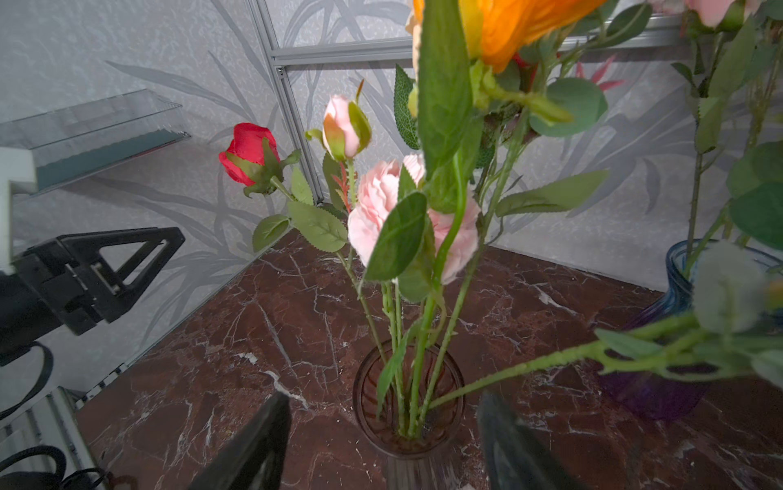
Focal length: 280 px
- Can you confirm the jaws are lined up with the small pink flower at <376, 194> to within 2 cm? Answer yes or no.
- No
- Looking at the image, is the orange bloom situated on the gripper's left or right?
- Right
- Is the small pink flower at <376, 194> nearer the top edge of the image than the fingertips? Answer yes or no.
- Yes
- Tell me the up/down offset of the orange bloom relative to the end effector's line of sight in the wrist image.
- Up 10.8 cm
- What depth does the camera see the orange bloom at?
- Approximately 9.0 cm
